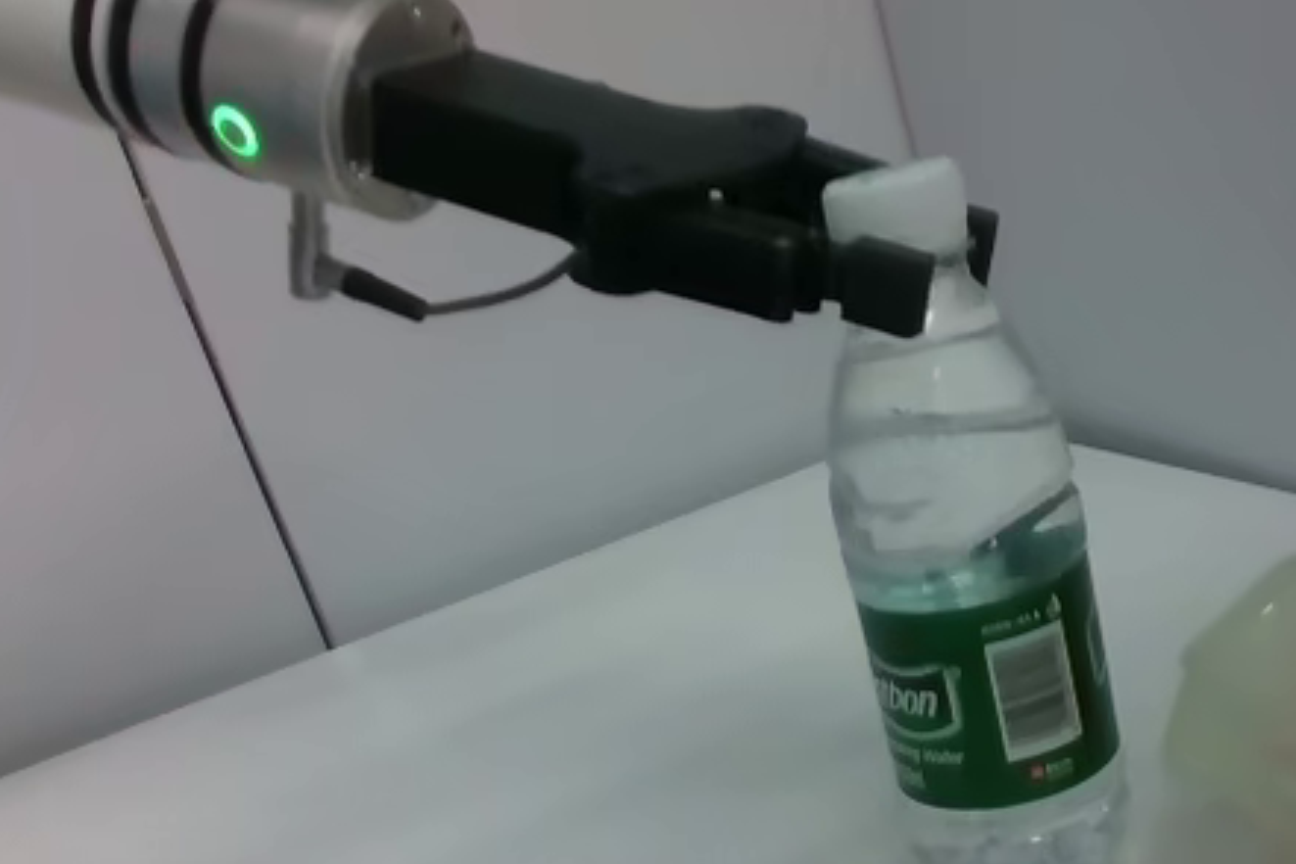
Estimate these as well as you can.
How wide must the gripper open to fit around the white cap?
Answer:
1.7cm
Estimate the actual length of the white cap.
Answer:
3.3cm
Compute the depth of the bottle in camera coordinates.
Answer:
43.7cm
